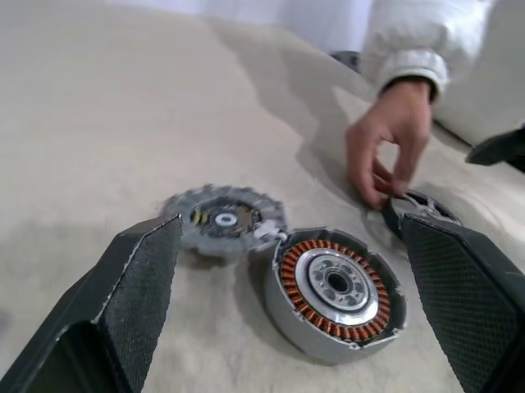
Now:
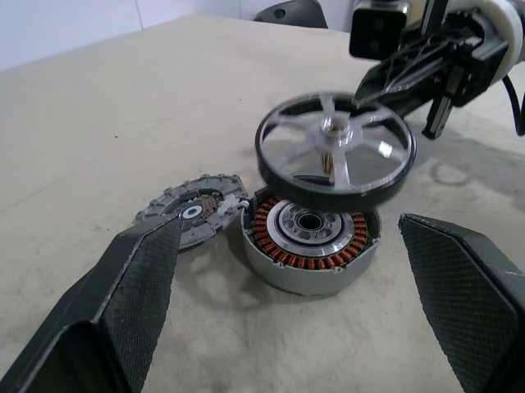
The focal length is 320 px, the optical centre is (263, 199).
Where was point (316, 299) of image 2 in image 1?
[315, 362]
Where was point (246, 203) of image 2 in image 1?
[284, 237]
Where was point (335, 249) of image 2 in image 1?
[354, 322]
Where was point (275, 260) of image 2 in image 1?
[294, 308]
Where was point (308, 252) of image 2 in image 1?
[327, 313]
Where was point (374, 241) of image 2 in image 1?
[395, 330]
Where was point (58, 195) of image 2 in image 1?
[102, 144]
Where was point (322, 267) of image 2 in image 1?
[337, 335]
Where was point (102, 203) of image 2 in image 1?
[141, 171]
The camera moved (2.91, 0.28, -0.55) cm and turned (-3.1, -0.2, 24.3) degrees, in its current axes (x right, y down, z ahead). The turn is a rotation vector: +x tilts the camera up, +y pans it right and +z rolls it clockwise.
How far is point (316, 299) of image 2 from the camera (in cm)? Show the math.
In image 1: (315, 362)
Lens distortion: small
With the camera's turn undone = (315, 362) rotated by (3.1, 0.2, -24.3) degrees = (372, 306)
Disparity in x = 372 − 316 = 56 px
Pixels from centre = 372 − 263 = 109 px
Depth = (focal length × move right − pixels from centre × move ahead) / disparity = (320 × 2.91 − 109 × (-0.55)) / 56 = (931.2 − (-59.95)) / 56 = 991.15 / 56 = 17.7 cm
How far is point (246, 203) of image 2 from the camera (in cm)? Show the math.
In image 1: (284, 237)
Lens distortion: small
With the camera's turn undone = (284, 237) rotated by (3.1, 0.2, -24.3) degrees = (295, 208)
Disparity in x = 295 − 246 = 49 px
Pixels from centre = 295 − 263 = 32 px
Depth = (focal length × move right − pixels from centre × move ahead) / disparity = (320 × 2.91 − 32 × (-0.55)) / 49 = (931.2 − (-17.6)) / 49 = 948.8 / 49 = 19.4 cm
